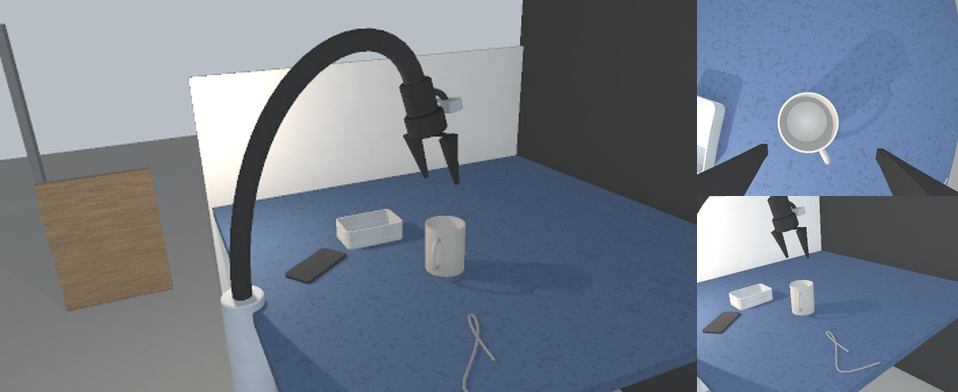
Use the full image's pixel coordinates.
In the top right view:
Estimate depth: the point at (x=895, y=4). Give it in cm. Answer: The distance from the camera to the point at (x=895, y=4) is 42.2 cm.
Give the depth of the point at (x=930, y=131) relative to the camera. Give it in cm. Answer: The depth of the point at (x=930, y=131) is 38.8 cm.
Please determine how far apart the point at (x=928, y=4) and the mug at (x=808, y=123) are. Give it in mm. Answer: The estimated distance from the mug at (x=808, y=123) to the point at (x=928, y=4) is 523 mm.
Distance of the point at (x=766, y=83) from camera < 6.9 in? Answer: nope
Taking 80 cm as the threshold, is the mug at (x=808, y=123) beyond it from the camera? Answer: nope
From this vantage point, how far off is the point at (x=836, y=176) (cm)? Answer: Measured from the camera, the point at (x=836, y=176) is 34.5 cm away.
